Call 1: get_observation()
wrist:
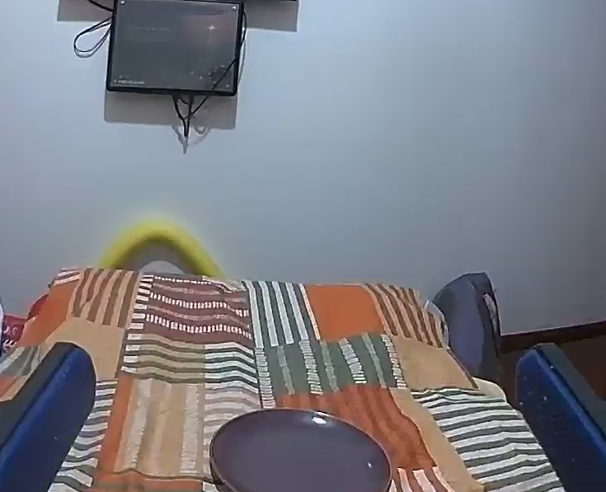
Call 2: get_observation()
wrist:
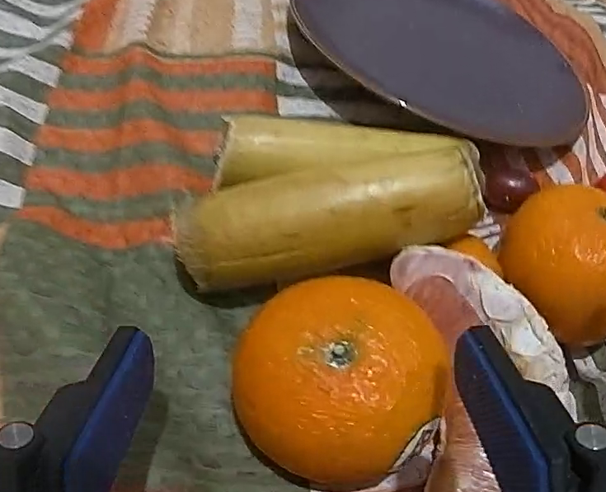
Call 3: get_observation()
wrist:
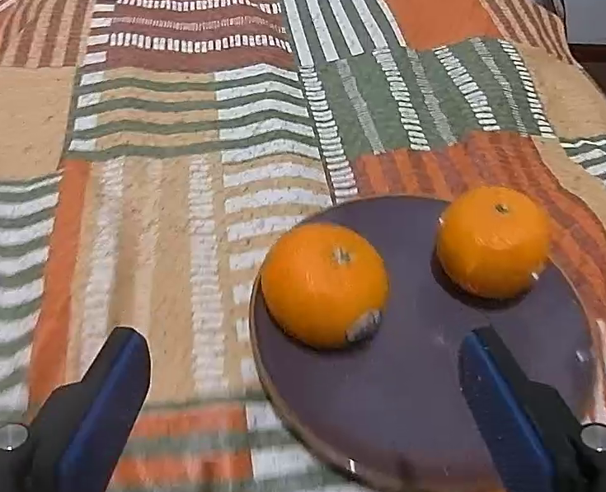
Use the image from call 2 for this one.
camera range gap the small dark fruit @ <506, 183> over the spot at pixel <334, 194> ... 0.06 m
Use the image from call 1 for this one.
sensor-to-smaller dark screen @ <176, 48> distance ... 1.37 m
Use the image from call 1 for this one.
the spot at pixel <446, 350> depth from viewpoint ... 0.84 m
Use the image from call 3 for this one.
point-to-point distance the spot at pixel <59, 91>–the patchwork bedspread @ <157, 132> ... 0.10 m
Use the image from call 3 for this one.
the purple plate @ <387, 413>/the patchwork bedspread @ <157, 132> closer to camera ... The purple plate
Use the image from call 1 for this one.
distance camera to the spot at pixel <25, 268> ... 1.52 m
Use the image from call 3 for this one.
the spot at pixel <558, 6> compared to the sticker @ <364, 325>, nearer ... The sticker @ <364, 325>
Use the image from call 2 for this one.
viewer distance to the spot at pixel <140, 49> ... 0.24 m
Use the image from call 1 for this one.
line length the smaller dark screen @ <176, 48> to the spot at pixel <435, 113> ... 0.90 m
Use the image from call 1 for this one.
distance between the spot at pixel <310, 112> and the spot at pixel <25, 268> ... 1.09 m
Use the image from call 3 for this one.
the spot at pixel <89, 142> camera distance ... 0.36 m
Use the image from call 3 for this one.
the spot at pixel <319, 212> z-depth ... 0.31 m
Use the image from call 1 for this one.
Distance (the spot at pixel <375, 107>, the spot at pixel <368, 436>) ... 1.27 m
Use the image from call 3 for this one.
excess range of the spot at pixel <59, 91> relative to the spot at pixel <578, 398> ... 0.15 m
